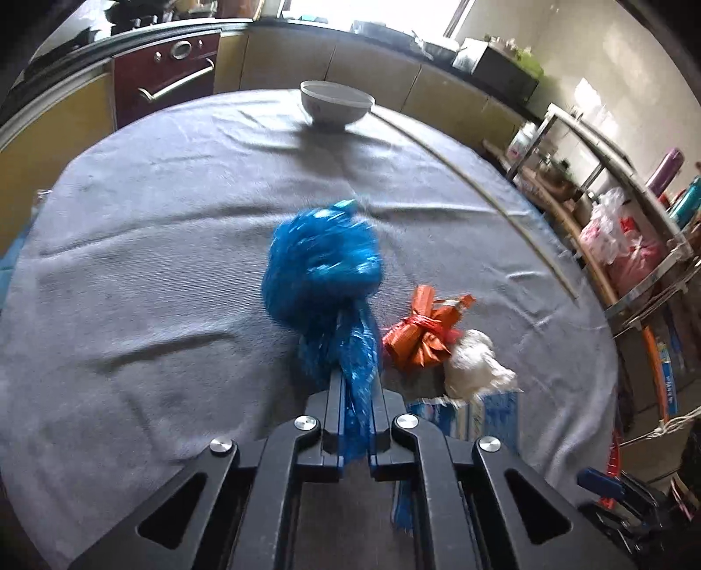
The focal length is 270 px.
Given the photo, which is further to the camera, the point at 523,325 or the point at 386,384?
the point at 523,325

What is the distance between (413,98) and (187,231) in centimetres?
138.3

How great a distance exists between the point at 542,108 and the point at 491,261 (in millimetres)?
1711

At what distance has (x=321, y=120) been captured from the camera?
0.332 meters

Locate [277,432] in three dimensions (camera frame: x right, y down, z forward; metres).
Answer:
(-0.022, 0.040, 0.073)

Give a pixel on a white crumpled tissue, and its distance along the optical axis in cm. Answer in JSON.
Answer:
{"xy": [476, 366], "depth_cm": 15.1}

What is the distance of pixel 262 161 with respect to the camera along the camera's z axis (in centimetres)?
25.5

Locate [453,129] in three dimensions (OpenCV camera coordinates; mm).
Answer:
(567, -945, 1178)

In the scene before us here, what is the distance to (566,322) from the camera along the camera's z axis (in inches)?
11.07

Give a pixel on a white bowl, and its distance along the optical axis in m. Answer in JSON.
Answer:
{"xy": [336, 103], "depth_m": 0.295}

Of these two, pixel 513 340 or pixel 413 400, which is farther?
pixel 513 340

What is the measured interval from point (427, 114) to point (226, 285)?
1446mm

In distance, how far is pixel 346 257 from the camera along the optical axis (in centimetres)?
12.4

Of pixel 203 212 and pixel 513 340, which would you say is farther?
pixel 513 340

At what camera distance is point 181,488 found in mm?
47

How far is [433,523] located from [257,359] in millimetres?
135

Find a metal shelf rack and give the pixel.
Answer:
(634, 182)

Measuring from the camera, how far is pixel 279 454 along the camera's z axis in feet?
0.209

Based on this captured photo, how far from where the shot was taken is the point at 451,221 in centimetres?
29.7

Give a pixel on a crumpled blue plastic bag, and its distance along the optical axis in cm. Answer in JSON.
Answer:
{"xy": [322, 268], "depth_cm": 12.0}

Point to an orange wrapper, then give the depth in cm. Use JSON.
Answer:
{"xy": [421, 336], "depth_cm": 17.1}

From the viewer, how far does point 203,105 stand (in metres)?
0.315
